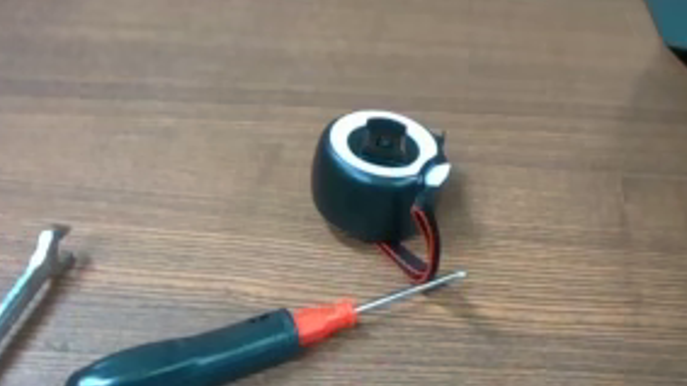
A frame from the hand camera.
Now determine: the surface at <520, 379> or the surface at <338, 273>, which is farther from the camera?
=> surface at <338, 273>
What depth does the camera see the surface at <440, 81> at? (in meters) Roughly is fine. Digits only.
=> 0.43
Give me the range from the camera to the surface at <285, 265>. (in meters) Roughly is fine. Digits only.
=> 0.33
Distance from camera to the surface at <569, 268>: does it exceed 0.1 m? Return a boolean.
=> True
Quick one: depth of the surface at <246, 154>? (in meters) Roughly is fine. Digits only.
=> 0.38
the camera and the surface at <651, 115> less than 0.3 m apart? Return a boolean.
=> False
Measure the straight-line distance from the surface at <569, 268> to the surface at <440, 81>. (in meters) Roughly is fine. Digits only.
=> 0.15
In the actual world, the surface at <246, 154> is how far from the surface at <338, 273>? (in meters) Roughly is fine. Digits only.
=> 0.09
